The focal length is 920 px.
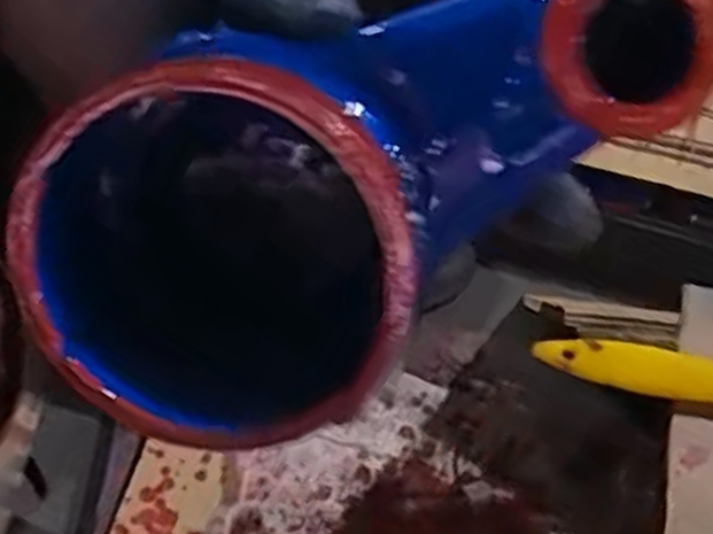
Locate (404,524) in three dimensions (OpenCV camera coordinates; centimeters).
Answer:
(3.3, 17.7, 62.6)

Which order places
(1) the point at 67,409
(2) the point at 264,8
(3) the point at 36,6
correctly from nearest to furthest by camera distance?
(2) the point at 264,8
(3) the point at 36,6
(1) the point at 67,409

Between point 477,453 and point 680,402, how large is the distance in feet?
0.94

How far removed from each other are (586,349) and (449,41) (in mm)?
225

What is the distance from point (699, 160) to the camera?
2.374 feet

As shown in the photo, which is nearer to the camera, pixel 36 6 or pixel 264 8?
pixel 264 8

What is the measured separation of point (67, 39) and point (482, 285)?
688mm

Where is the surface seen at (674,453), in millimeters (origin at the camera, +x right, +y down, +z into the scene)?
(135, 79, 377)

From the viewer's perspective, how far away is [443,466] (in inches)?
25.51

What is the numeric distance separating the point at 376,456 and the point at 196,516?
0.455 ft

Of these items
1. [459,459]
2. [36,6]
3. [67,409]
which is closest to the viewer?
[36,6]

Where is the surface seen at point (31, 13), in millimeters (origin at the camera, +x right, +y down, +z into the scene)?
(-92, -72, 276)

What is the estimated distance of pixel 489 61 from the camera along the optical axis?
0.19 metres

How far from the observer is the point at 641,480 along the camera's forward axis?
0.61 metres

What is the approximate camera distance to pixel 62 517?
0.70 metres

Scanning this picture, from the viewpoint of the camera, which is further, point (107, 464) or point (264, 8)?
point (107, 464)

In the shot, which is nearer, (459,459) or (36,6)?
(36,6)

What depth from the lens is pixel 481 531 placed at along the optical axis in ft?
2.03

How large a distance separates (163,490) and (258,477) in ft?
0.24

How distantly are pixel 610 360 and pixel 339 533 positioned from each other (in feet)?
0.99

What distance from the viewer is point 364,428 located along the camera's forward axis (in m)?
0.67

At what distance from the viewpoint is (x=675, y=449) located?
0.38 meters

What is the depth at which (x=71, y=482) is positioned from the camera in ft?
2.32
